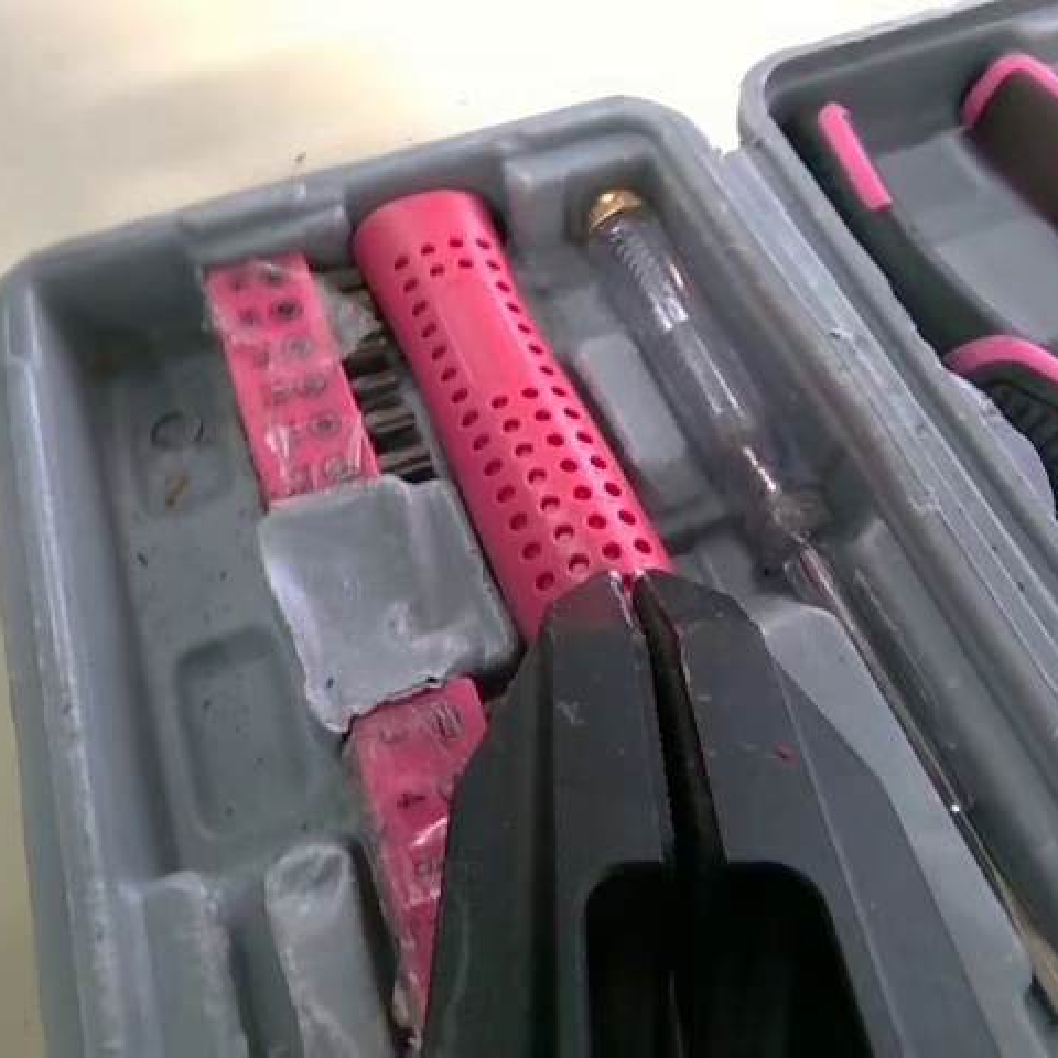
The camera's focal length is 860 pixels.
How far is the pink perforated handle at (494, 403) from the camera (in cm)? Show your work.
Physical size ~ 2.0 cm
Opposite edges: (437, 433), (560, 369)
Size in pixels = sqrt((560 - 437)**2 + (433 - 369)**2) = 139 px
Depth = focal length * physical size / size in pixels = 860 * 2.0 / 139 = 12.4 cm
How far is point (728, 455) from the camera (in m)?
0.126
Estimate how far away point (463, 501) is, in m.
0.121
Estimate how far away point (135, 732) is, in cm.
11.1
